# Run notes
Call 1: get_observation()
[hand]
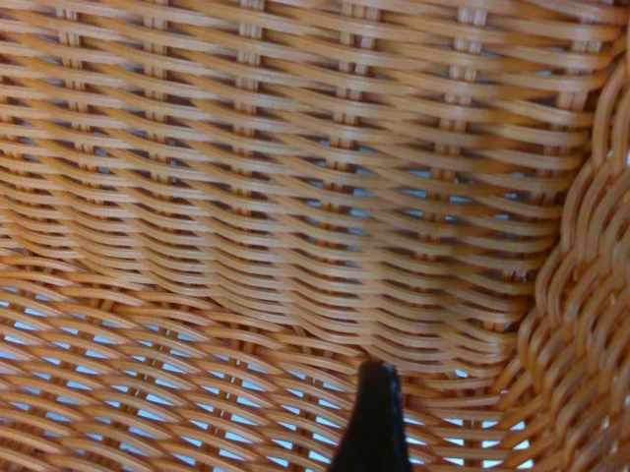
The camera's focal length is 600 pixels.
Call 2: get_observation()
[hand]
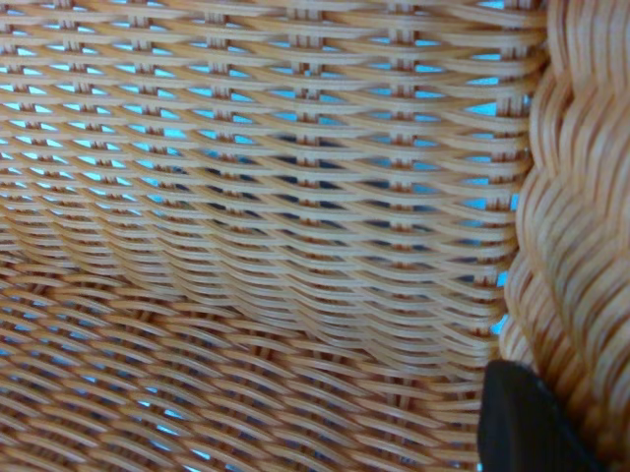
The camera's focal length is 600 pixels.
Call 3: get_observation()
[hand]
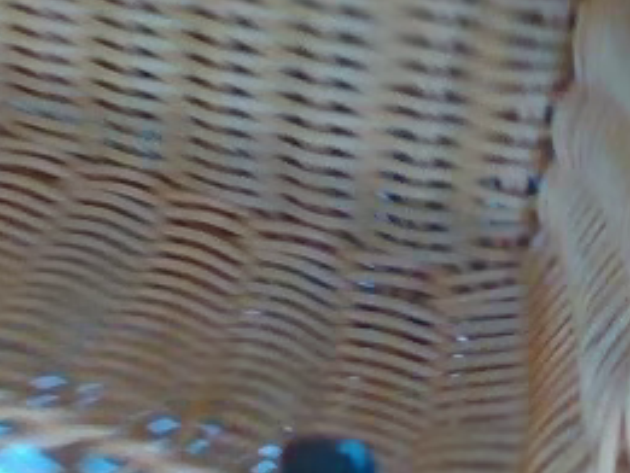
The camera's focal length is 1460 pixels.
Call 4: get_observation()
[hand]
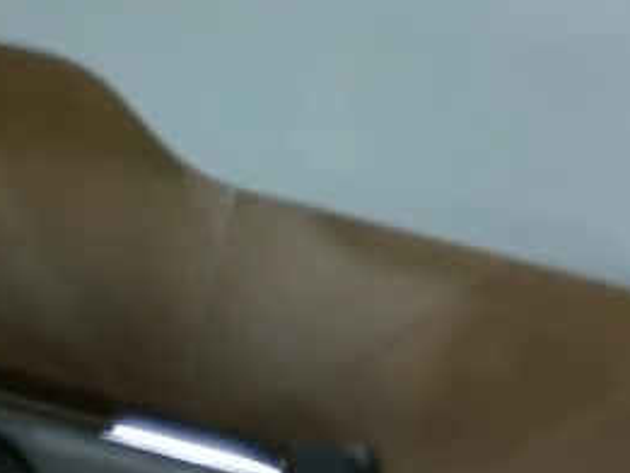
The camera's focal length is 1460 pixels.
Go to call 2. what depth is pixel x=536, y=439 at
About 9.3 cm
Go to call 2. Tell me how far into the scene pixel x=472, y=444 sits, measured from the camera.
About 19.0 cm
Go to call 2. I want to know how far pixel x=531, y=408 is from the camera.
About 10.1 cm
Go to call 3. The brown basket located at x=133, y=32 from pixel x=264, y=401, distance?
About 12.1 cm
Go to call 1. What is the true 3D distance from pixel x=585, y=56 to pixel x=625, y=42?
About 0.9 cm
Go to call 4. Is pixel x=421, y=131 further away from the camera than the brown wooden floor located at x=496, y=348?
No
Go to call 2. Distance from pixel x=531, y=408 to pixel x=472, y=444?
About 9.7 cm
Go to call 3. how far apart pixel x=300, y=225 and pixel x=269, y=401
About 7.4 cm
